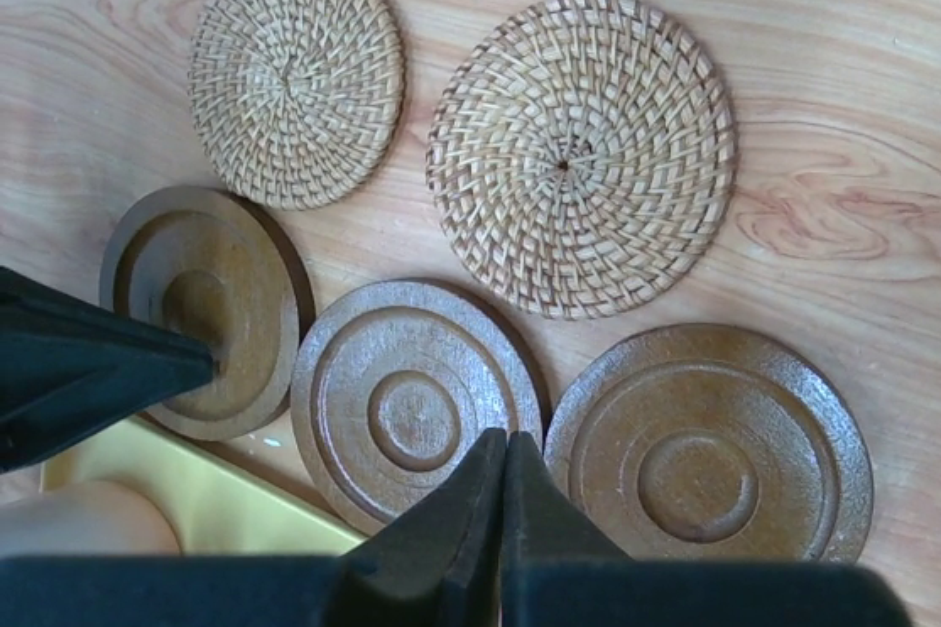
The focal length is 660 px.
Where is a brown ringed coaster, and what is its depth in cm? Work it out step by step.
Position in the image: (703, 441)
Endpoints: (548, 438), (864, 444)
Span in the image = √((864 - 548)² + (444 - 438)²) = 316 px
True span ≈ 10.4 cm
Distance = focal length × true span / span in the image = 660 × 10.4 / 316 = 21.7 cm
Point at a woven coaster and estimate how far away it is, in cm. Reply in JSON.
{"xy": [298, 70], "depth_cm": 25.6}
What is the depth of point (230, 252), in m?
0.273
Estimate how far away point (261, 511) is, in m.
0.294
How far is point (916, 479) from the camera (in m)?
0.210
